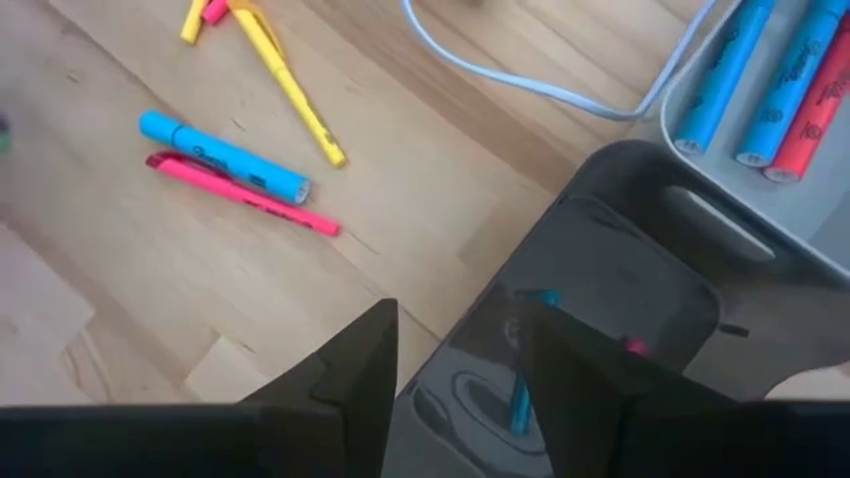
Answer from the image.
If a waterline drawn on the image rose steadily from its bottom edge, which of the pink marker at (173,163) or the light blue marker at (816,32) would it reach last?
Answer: the light blue marker
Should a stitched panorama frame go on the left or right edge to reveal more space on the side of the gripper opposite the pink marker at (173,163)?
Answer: right
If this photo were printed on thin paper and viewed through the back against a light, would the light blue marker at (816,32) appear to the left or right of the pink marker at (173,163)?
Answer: left
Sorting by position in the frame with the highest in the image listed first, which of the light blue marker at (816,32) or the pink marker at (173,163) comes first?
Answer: the light blue marker
